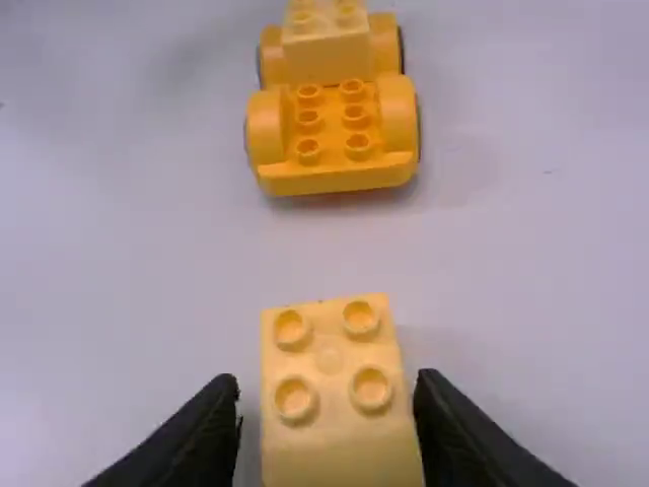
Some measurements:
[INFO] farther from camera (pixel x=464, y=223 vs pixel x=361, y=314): Pixel x=464, y=223
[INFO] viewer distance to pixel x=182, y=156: 0.174 meters
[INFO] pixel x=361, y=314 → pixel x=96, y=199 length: 0.130 meters
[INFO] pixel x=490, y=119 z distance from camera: 0.164 meters
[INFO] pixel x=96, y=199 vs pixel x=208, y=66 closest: Pixel x=96, y=199
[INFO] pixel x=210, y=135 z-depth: 0.181 meters
